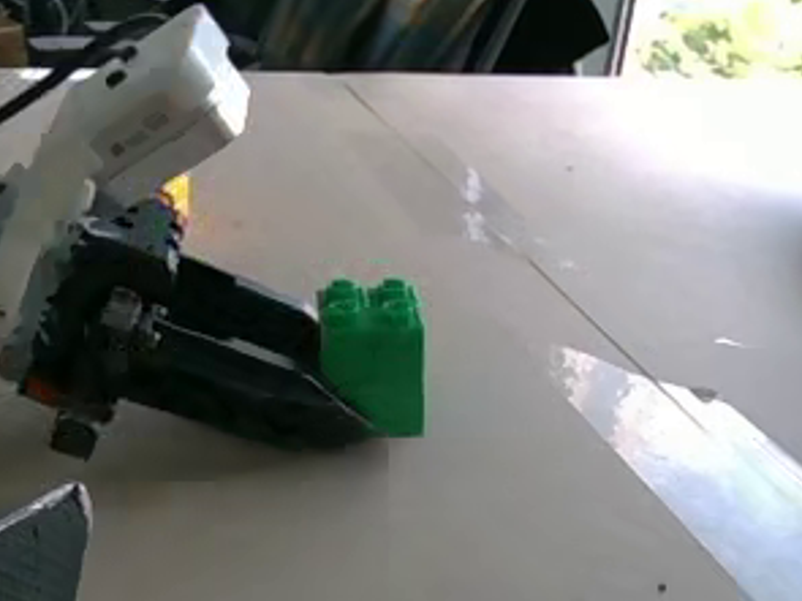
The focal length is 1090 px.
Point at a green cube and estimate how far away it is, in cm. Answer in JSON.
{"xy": [373, 354], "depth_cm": 34.2}
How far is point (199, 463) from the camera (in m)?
0.34
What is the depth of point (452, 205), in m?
0.56
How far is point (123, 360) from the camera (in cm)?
30.4
